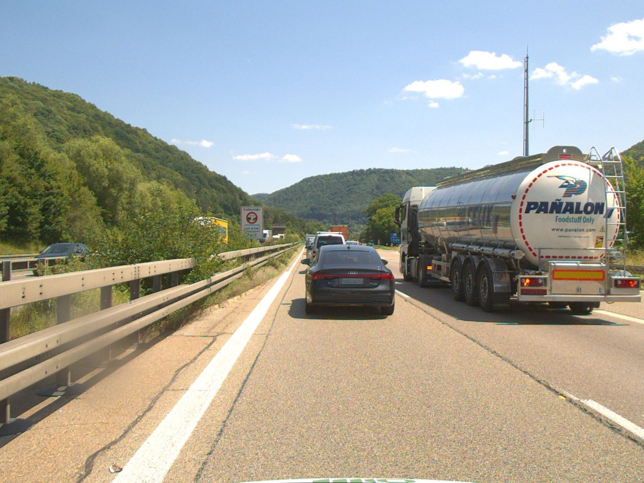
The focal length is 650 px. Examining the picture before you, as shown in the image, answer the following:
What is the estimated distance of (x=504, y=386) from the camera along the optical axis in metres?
6.99

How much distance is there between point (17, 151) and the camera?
196 ft

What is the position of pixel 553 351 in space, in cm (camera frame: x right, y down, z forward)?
(333, 152, 931)

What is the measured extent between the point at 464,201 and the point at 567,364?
9.46 m

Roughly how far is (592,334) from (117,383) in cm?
795

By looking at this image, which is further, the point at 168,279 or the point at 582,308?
the point at 582,308

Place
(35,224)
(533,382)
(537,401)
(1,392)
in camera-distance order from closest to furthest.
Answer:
1. (1,392)
2. (537,401)
3. (533,382)
4. (35,224)

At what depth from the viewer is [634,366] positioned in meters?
8.20

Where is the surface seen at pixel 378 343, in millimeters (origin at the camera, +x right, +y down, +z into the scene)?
(857, 1478, 9866)

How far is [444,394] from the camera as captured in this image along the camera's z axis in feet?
21.6

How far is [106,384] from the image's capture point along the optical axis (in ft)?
22.5

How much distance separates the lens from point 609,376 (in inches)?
299

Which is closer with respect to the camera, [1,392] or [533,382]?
[1,392]

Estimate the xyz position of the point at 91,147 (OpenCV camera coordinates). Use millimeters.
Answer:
(-28039, -10893, 79312)

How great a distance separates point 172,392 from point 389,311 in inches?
284

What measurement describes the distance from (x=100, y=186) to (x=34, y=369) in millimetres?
79248

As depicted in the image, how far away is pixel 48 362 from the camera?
202 inches

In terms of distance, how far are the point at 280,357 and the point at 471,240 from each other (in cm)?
980

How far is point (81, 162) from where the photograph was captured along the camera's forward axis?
77.5 meters

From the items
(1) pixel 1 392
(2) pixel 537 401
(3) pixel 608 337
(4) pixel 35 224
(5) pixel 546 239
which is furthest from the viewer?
(4) pixel 35 224

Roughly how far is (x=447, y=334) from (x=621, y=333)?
10.2 feet

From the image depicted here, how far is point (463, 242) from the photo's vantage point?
1816 centimetres

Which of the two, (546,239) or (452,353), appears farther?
(546,239)
